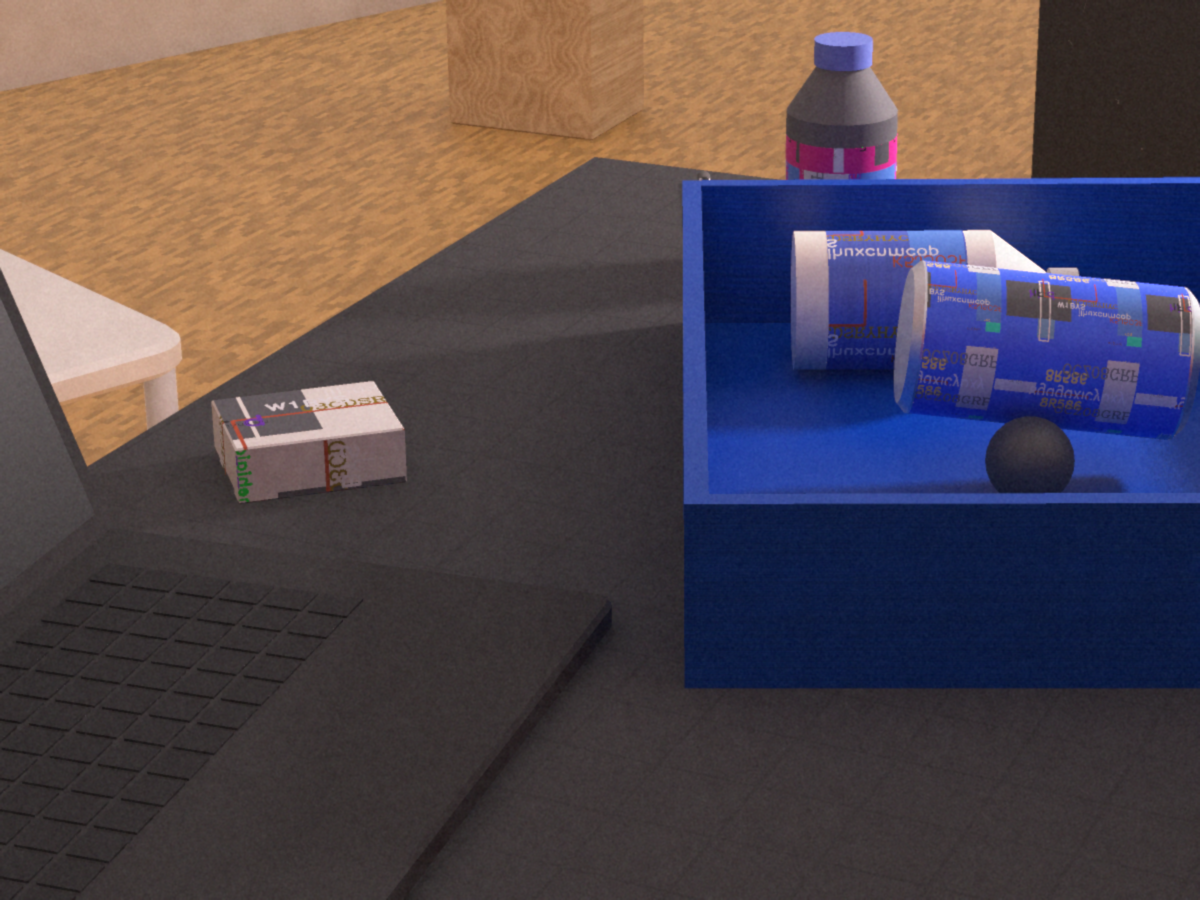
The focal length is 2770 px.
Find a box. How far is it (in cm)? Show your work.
Position in the image: (308, 442)
Edges: (216, 453), (403, 430)
Size in pixels = √((403 - 216)² + (453 - 430)²) = 188 px
Actual size ≈ 8.5 cm
Distance from the camera = focal length × actual size / size in pixels = 2770 × 8.5 / 188 = 125.2 cm
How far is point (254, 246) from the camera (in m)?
4.06
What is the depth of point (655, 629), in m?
1.08
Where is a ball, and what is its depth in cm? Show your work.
Position in the image: (1029, 457)
Edges: (986, 455), (1073, 455)
Size in pixels = 1073 - 986 = 87 px
Actual size ≈ 3.6 cm
Distance from the camera = focal length × actual size / size in pixels = 2770 × 3.6 / 87 = 114.6 cm
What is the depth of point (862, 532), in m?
1.01
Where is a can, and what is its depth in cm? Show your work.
Position in the image: (1047, 349)
Edges: (1041, 417), (1056, 274)
Size in pixels = √((1056 - 1041)² + (417 - 274)²) = 144 px
Actual size ≈ 6.1 cm
Distance from the camera = focal length × actual size / size in pixels = 2770 × 6.1 / 144 = 117.3 cm
